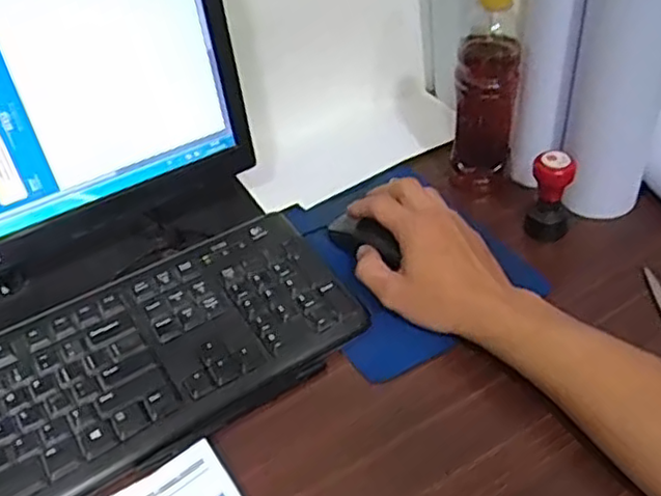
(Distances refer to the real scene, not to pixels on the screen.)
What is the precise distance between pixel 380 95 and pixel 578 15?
0.915 ft

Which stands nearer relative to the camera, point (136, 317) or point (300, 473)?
point (300, 473)

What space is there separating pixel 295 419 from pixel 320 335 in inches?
2.72

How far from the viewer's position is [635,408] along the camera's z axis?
1.365 ft

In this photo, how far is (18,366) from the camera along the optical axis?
1.666 ft

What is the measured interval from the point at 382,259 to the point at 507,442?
16.9 centimetres

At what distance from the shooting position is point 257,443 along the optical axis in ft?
1.53

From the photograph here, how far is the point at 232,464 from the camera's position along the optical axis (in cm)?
45.8

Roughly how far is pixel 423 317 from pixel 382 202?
10.0 centimetres

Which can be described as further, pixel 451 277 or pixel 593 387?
pixel 451 277

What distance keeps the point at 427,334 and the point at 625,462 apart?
0.527ft

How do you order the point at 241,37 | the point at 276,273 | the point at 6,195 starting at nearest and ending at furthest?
the point at 6,195 < the point at 276,273 < the point at 241,37

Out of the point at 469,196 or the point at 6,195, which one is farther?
the point at 469,196

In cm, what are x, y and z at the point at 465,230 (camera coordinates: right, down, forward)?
(10.5, -1.3, 53.9)

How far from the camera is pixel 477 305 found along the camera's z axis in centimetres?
48.8

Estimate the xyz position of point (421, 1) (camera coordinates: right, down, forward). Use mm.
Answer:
(95, -256, 723)

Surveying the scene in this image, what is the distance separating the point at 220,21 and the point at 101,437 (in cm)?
30.4

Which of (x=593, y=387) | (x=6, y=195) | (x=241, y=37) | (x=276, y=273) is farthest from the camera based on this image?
(x=241, y=37)

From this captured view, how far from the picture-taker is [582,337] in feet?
1.47

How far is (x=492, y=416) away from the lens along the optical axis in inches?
18.54

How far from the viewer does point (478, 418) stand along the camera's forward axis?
0.47 m

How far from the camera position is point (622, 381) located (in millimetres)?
424

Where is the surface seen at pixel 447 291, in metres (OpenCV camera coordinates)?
(0.085, 0.031, 0.499)
